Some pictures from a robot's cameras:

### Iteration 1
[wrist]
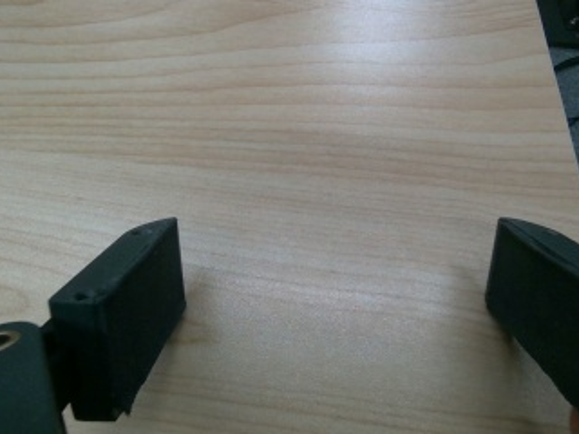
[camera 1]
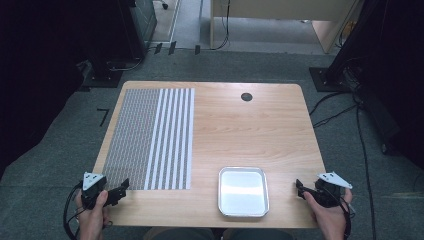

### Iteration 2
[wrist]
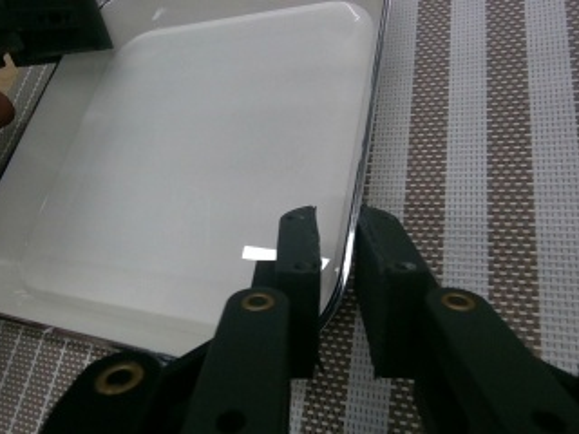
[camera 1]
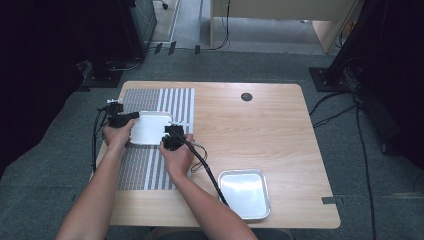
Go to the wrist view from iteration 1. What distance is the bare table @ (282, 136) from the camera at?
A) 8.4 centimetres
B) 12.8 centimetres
B
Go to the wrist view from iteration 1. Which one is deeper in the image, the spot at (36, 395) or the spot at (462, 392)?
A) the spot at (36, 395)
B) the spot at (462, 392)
B
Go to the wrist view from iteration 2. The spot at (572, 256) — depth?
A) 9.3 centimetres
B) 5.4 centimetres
A
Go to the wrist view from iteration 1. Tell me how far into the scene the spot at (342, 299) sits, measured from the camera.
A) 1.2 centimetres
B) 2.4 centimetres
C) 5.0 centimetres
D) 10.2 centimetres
D
